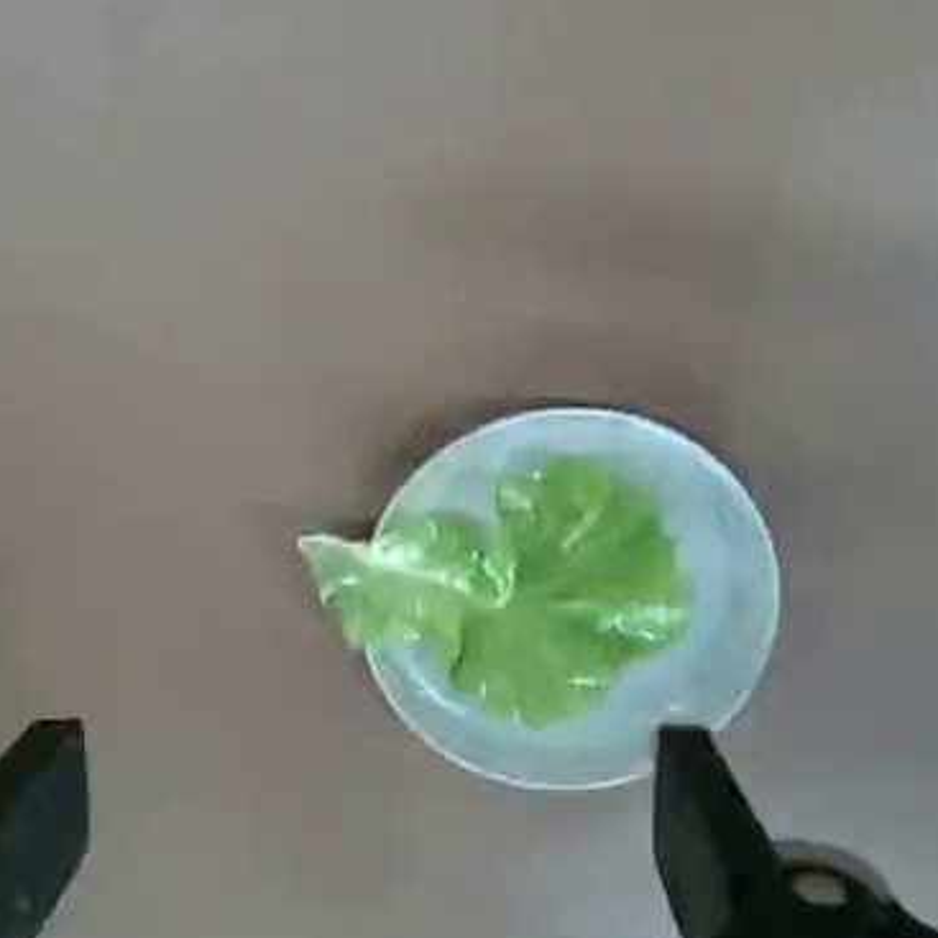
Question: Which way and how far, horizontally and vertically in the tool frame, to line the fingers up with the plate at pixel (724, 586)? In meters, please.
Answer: To center the plate at pixel (724, 586) on the tool axis, the gripper moves 0.135m to the right and 0.060m down.

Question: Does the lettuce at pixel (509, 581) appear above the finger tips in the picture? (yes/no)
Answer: Yes.

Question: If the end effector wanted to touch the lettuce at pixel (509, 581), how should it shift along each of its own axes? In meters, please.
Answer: The TCP reaches the lettuce at pixel (509, 581) after a tool-frame translation of 0.040m to the right, 0.059m down and 0.284m forward.

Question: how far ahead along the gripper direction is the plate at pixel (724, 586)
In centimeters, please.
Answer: Measured along the approach axis, the fingertips are short of the plate at pixel (724, 586) by 28.3cm.

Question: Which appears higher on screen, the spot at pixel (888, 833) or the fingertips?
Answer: The fingertips are higher in the photo.

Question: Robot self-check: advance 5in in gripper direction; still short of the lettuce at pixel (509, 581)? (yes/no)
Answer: Yes.

